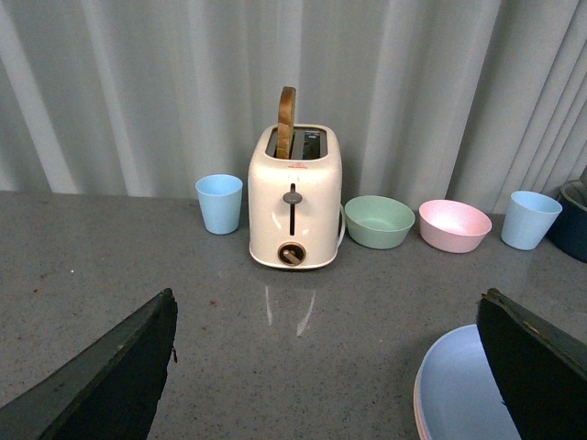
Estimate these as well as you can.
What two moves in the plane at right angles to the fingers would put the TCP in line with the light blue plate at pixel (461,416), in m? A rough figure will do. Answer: 0.16 to the right; 0.28 down
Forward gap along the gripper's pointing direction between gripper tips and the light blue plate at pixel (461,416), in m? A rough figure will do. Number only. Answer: 0.14
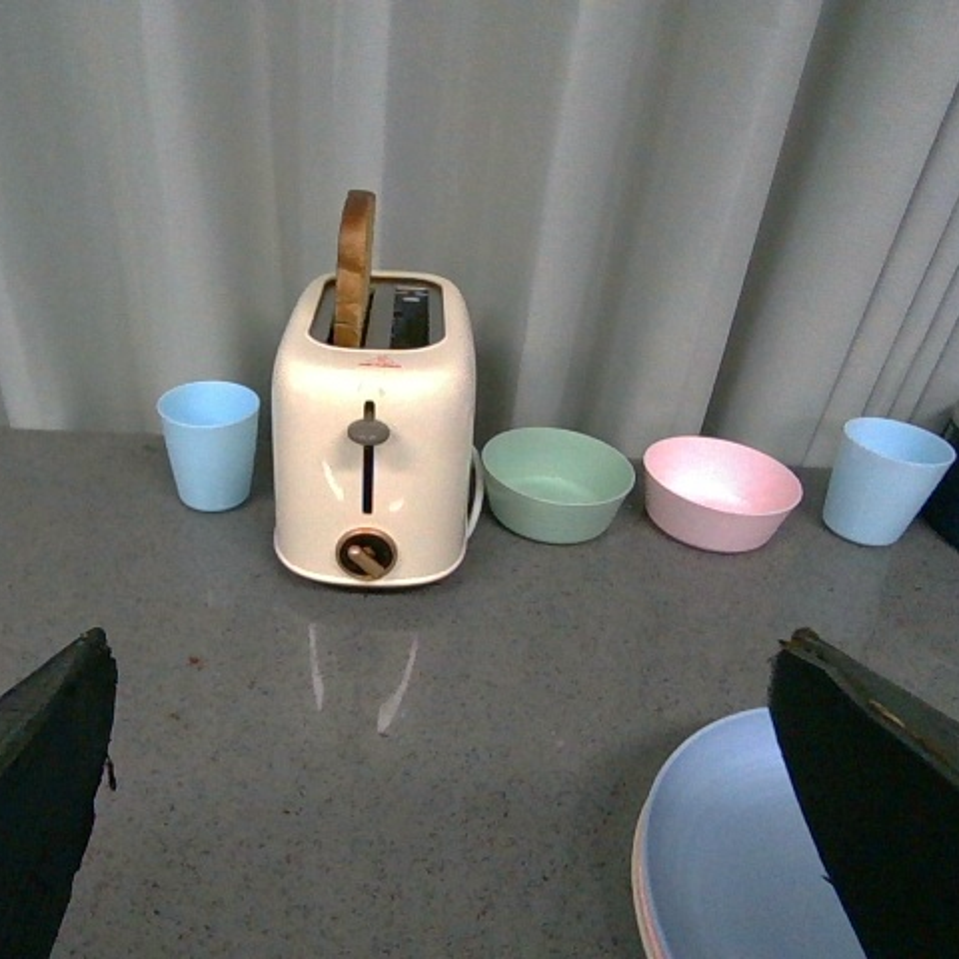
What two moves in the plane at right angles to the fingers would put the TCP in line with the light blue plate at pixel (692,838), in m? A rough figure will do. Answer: 0.15 to the right; 0.27 down
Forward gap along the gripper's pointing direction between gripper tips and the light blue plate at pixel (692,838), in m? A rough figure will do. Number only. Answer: 0.17
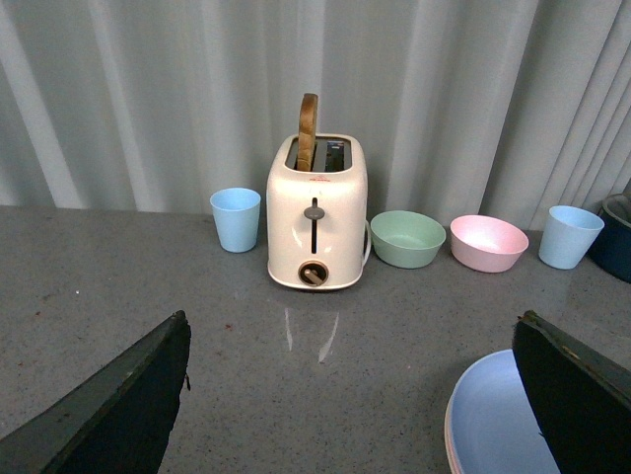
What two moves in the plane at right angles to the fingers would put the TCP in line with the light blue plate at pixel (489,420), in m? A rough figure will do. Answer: 0.16 to the right; 0.27 down
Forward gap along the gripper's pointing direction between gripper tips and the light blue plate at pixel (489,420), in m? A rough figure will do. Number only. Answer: 0.17
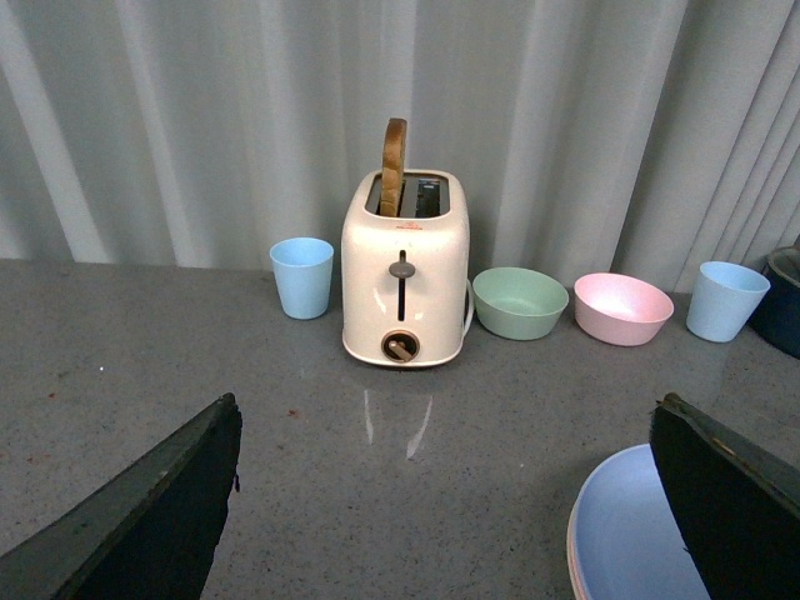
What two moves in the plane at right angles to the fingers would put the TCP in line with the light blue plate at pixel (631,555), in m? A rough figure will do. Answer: 0.16 to the right; 0.27 down
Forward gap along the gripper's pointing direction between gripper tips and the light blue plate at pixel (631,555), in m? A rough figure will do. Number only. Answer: 0.15
